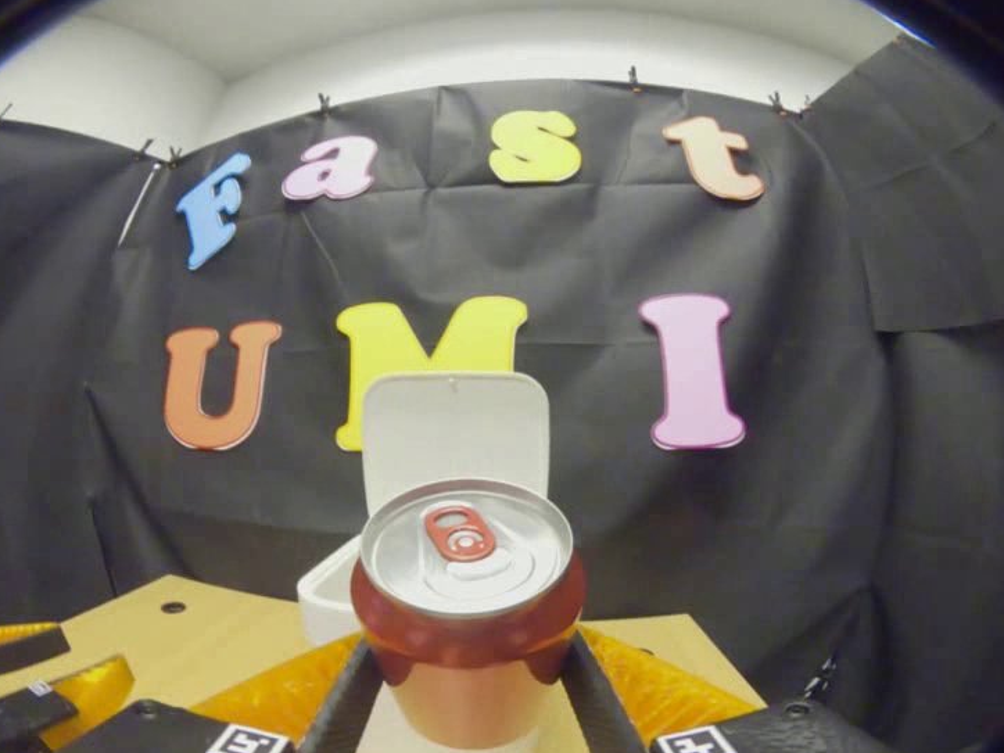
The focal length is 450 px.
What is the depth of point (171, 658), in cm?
51.1
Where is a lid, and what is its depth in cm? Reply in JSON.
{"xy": [455, 427], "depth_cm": 44.8}
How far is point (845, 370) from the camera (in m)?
0.60
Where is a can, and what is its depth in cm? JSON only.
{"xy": [468, 594], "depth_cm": 9.5}
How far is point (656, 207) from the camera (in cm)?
68.4
